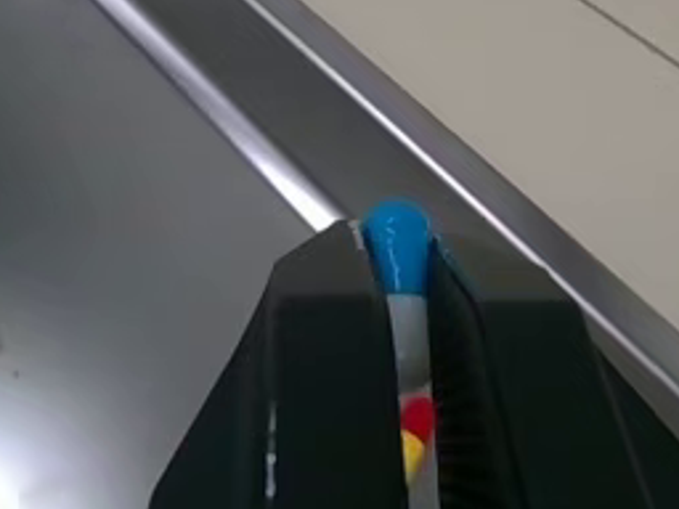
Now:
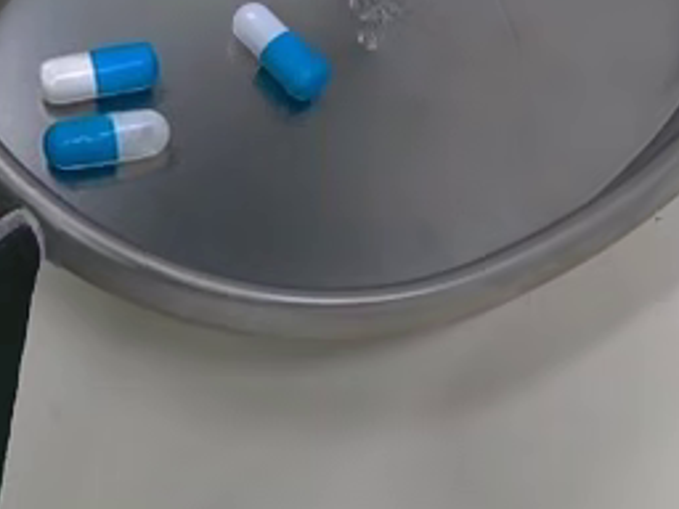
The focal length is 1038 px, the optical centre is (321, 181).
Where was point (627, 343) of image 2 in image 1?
out of view
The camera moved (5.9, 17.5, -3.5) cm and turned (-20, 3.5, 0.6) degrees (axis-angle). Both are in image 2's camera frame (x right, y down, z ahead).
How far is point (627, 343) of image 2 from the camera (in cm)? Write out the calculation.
Same point in image 1: out of view, so can't triangulate
Estimated depth ~ 16.5 cm
